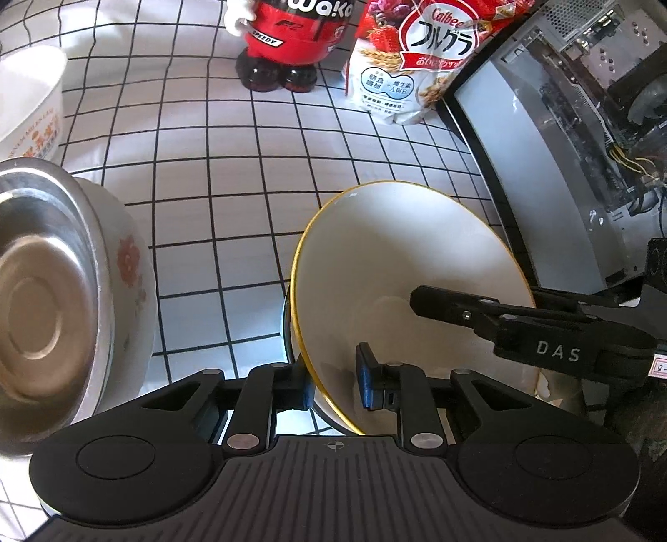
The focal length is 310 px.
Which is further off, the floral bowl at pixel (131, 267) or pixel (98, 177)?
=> pixel (98, 177)
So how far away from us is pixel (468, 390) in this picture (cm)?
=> approximately 7.9 centimetres
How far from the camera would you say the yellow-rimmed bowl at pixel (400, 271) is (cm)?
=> approximately 18.7 centimetres
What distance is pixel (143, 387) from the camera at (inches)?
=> approximately 6.8 inches
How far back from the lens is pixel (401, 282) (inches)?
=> approximately 7.4 inches
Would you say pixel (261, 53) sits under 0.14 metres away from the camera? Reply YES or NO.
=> NO
